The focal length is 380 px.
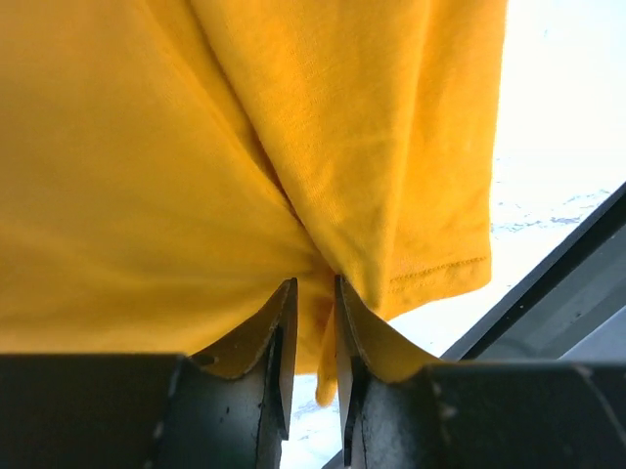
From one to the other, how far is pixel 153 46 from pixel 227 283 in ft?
0.28

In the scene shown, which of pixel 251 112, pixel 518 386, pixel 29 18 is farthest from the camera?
pixel 251 112

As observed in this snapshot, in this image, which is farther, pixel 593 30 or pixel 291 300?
pixel 593 30

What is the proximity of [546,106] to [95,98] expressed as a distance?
6.35 inches

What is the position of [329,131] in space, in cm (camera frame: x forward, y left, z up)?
(12.4, -0.3, 3.4)

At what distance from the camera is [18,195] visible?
0.353ft

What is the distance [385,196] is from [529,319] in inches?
8.12

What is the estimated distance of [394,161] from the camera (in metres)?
0.14

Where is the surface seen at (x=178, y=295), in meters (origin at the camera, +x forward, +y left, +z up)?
(0.149, 0.054, -0.023)

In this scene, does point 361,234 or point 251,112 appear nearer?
point 251,112

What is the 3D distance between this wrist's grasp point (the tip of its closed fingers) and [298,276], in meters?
0.01

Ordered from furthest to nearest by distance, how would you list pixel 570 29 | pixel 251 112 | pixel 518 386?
1. pixel 570 29
2. pixel 251 112
3. pixel 518 386

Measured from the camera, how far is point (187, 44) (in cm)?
10.0

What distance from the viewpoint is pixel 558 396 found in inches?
1.25

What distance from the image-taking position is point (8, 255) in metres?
0.12

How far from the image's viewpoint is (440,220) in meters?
0.17

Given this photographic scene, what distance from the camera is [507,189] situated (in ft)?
0.59

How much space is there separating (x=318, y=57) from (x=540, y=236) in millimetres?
174

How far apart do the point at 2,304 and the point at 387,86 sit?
0.14 metres

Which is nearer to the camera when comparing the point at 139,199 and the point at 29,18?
the point at 29,18

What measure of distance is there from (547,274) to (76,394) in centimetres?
27.9

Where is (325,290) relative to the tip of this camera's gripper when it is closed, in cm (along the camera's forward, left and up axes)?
(1.4, -0.4, -0.5)

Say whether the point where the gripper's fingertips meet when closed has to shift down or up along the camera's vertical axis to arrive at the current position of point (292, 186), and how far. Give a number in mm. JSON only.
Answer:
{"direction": "up", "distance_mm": 35}

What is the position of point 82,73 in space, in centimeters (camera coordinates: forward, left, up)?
(9.5, 5.9, 4.1)

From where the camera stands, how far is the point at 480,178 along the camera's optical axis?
0.16 metres

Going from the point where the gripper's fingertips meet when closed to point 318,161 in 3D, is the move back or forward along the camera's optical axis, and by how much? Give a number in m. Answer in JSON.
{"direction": "back", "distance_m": 0.022}

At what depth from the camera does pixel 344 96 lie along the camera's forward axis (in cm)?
11.9
